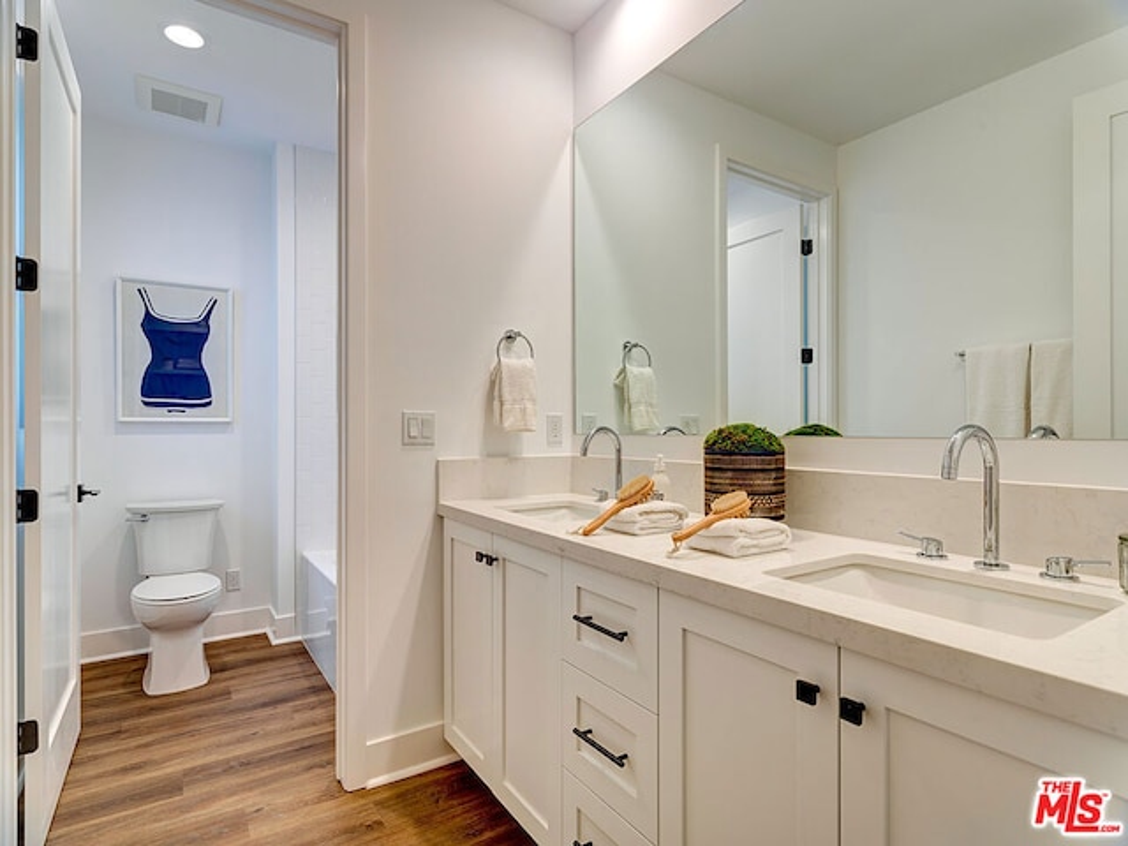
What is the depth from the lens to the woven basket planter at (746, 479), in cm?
147.9
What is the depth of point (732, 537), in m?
1.23
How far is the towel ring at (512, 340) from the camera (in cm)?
215.1
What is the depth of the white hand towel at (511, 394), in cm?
205.1
